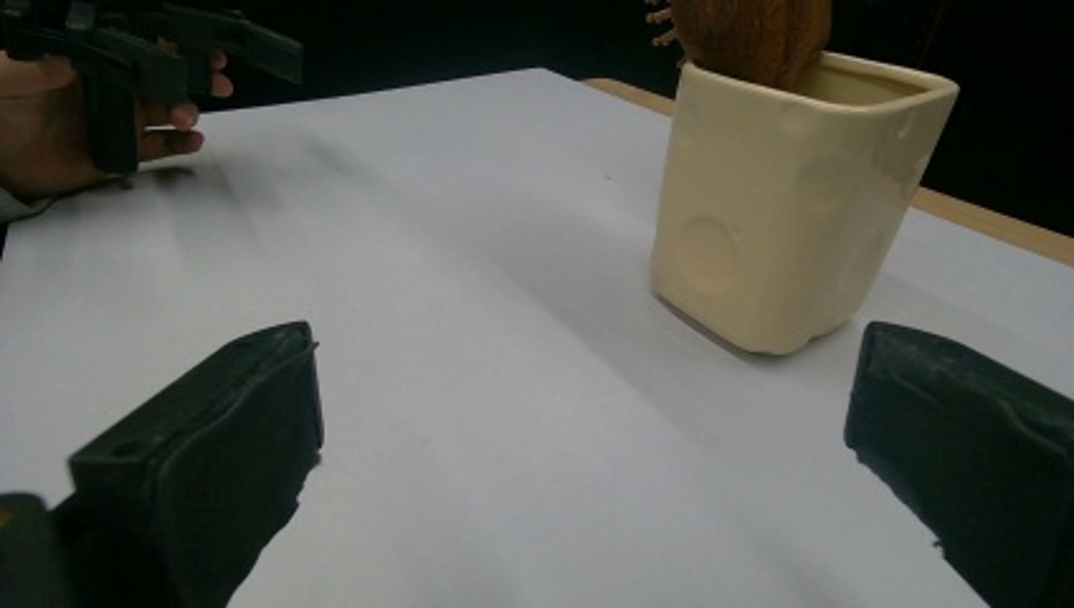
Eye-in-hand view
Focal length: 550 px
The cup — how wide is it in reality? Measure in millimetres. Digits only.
97

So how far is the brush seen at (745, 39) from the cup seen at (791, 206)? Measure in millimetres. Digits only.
70

